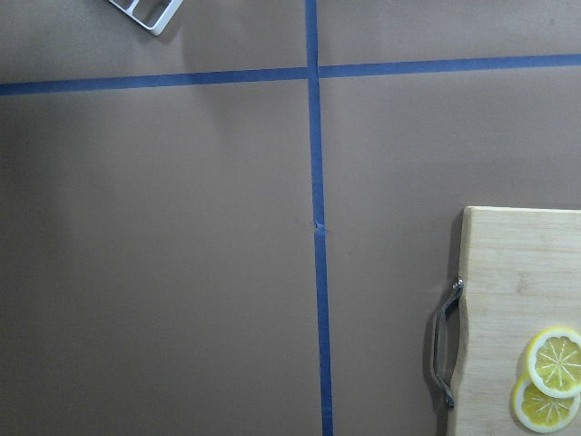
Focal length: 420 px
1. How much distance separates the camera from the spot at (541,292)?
0.354 m.
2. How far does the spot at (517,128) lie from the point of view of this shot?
0.362 m.
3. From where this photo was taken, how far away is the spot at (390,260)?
0.374 m.
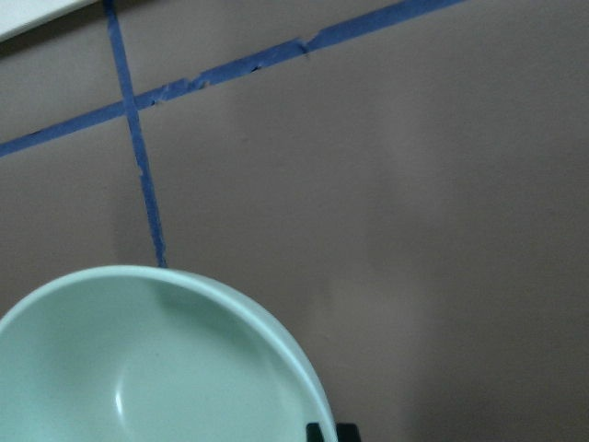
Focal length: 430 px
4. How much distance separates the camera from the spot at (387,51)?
0.220 m.
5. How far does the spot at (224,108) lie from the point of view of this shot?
0.259 m.
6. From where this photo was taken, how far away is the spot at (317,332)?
0.251 m.
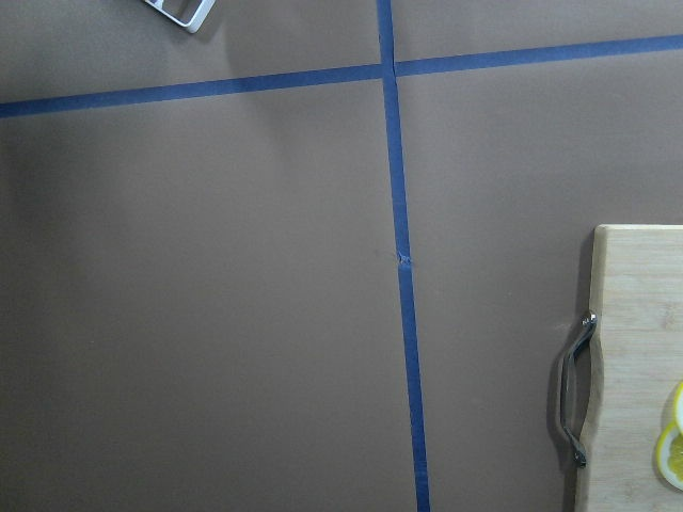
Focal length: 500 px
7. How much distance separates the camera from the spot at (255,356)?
0.370 m.
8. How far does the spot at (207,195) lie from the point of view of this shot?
0.357 m.
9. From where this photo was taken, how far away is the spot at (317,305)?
0.364 m.
